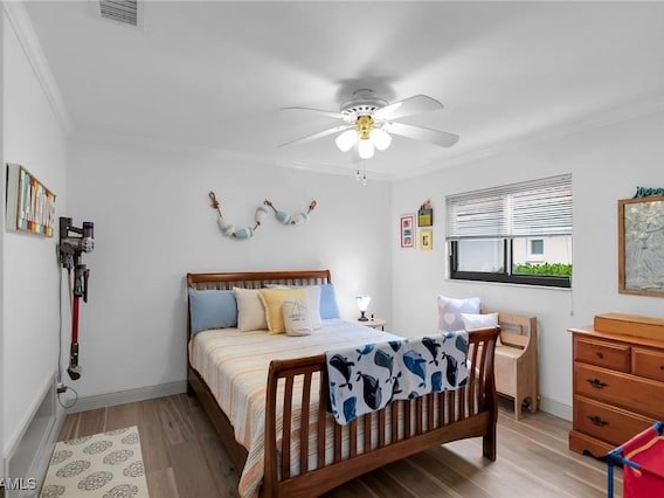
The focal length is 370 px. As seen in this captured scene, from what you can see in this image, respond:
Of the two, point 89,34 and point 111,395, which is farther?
point 111,395

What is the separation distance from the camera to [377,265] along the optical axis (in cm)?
489

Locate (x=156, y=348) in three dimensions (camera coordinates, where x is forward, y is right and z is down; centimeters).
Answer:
(348, -168, 95)

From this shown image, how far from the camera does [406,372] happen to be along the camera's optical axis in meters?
2.08

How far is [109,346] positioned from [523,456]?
3.43 m

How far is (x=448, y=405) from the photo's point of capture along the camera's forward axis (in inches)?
93.0

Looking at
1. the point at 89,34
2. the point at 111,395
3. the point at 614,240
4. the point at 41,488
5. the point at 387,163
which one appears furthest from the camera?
the point at 387,163

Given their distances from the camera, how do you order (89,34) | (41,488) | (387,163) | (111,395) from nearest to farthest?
(89,34) < (41,488) < (111,395) < (387,163)

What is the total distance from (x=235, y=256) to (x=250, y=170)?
3.14 feet

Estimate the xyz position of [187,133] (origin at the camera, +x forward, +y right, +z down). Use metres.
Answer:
(3.26, -1.29, -1.03)

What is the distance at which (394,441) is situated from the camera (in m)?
2.09

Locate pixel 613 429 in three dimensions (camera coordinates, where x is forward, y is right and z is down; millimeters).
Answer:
(2351, 1796, 1155)

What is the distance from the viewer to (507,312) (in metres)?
3.53

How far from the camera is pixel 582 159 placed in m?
2.97

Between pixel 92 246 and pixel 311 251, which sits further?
pixel 311 251

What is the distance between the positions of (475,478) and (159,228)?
3252 millimetres

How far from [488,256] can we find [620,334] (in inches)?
63.0

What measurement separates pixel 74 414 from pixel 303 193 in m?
3.04

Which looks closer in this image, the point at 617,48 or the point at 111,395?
the point at 617,48

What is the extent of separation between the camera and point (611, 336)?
7.90 ft

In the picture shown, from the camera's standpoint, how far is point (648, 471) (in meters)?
1.39

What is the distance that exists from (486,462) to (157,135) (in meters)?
3.67

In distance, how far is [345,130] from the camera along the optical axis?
2.48m
